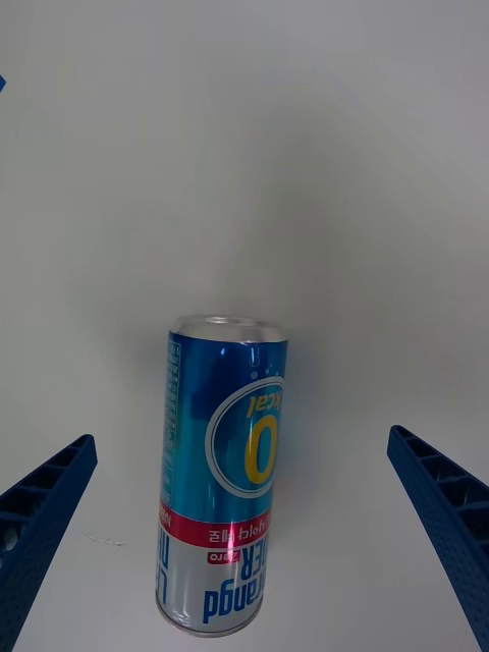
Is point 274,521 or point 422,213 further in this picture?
point 274,521

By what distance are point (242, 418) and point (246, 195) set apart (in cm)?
10.9

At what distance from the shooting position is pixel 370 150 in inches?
7.06

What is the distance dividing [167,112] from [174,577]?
0.733 feet

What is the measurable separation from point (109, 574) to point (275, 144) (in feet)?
0.869

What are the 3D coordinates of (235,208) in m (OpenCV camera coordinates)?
(-0.002, -0.060, 0.201)

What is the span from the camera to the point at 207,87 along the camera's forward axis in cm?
20.0

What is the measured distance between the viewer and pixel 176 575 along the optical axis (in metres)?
0.170

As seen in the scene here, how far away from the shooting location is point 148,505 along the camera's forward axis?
0.231 m

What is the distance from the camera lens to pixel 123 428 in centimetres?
23.2

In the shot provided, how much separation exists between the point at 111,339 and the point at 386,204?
0.161m

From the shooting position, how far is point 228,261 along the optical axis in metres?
0.204

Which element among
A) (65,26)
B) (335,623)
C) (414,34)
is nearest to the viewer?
(414,34)

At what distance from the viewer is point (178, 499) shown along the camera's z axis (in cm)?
16.6

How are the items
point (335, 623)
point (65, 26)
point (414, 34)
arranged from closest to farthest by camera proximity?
point (414, 34) < point (335, 623) < point (65, 26)

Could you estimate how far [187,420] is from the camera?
6.35 inches

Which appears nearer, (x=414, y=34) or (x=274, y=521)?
(x=414, y=34)

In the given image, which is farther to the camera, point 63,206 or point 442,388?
point 63,206

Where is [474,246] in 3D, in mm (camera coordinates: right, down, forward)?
(100, -35, 170)

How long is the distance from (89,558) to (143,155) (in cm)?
24.4

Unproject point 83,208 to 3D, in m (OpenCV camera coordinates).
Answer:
(-0.090, -0.069, 0.229)

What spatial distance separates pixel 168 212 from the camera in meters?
0.212

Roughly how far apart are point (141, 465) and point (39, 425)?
75mm
